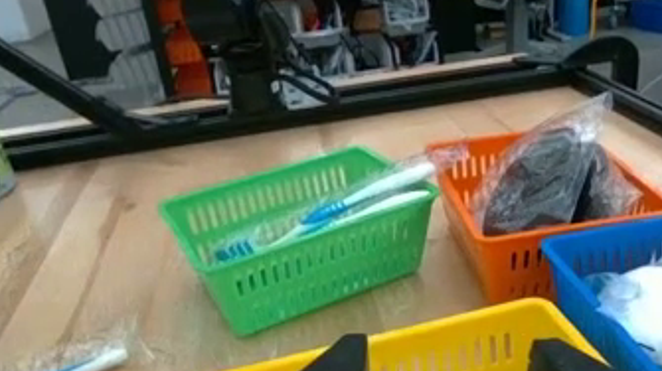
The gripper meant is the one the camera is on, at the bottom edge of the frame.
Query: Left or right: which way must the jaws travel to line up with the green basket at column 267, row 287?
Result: left
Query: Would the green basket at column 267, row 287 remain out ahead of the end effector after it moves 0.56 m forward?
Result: no
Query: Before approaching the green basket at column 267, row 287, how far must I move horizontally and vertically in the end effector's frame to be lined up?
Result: 0.078 m to the left and 0.098 m down
